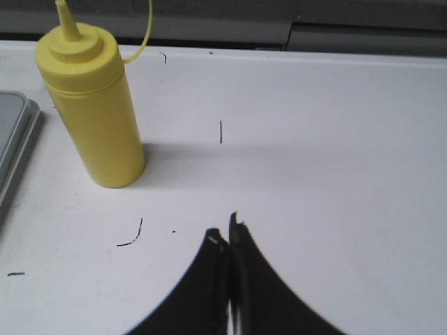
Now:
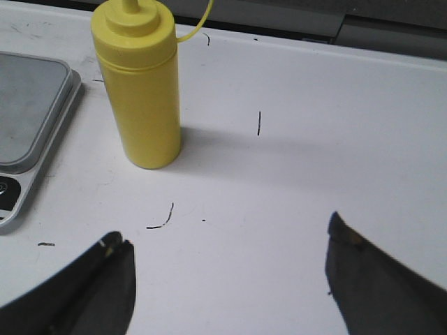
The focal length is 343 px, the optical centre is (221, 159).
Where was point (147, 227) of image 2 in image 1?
[117, 245]
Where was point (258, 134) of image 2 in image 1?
[220, 142]
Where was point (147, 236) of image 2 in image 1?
[118, 253]
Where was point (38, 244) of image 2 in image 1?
[8, 275]
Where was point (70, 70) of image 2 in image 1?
[27, 100]
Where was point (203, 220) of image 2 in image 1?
[173, 232]
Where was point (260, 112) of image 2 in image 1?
[220, 121]
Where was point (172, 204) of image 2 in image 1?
[141, 219]
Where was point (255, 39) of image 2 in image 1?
[211, 53]
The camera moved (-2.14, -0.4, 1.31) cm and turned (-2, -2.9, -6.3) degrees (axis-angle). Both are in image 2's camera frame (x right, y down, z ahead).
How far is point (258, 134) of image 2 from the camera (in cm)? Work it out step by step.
Match in image 1: (220, 142)
Lens distortion: small
Corrected for the turn = (220, 142) rotated by (2, 2.9, 6.3) degrees = (240, 131)
Disparity in x = 240 - 258 = -18 px
Pixels from centre = 240 - 221 = 19 px
Depth = (focal length * move right - pixels from centre * move ahead) / disparity = (343 * (-2.14) - 19 * 1.31) / (-18) = (-734.02 - 24.89) / (-18) = -758.91 / (-18) = 42.2 cm
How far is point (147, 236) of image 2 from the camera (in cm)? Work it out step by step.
Match in image 1: (118, 253)
Lens distortion: small
Corrected for the turn = (118, 253) rotated by (2, 2.9, 6.3) degrees = (129, 228)
Disparity in x = 129 - 147 = -18 px
Pixels from centre = 129 - 221 = -92 px
Depth = (focal length * move right - pixels from centre * move ahead) / disparity = (343 * (-2.14) - (-92) * 1.31) / (-18) = (-734.02 - (-120.52)) / (-18) = -613.5 / (-18) = 34.1 cm
